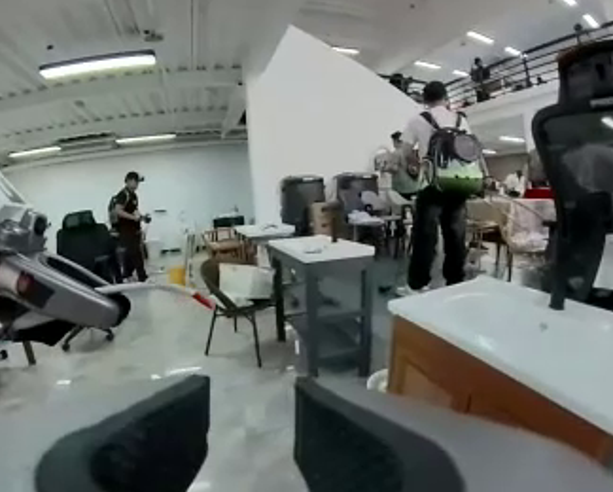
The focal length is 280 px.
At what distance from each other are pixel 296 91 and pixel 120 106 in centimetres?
285.3

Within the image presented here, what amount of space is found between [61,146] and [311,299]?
5.30 meters

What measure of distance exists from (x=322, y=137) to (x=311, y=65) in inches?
42.05

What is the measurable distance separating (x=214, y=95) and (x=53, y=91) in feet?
7.95

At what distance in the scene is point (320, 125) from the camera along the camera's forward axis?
385.8 cm

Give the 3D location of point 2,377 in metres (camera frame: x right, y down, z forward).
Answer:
(-2.201, 1.039, 1.288)

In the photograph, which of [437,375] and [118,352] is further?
[118,352]

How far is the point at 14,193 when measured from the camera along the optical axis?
0.17m

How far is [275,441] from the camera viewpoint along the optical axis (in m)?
1.19

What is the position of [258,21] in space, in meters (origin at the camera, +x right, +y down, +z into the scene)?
(-0.384, -2.189, 2.323)

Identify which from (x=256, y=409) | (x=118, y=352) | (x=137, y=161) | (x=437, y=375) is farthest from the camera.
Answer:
(x=137, y=161)

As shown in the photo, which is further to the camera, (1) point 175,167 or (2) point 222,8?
(1) point 175,167

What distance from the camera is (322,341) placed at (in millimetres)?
1748

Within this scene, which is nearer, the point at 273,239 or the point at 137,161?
the point at 273,239

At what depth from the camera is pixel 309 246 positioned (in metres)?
1.78

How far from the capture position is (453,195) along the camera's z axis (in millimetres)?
1792

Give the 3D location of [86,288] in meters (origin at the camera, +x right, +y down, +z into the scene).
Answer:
(-0.182, 0.038, 0.193)

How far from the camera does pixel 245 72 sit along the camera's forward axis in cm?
320.1

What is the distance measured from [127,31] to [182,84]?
3.977 ft

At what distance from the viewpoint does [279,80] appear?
3.42 m

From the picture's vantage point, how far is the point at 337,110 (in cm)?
400.7

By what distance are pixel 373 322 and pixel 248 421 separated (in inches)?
36.66

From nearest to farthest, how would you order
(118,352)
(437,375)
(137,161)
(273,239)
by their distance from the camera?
1. (437,375)
2. (118,352)
3. (273,239)
4. (137,161)
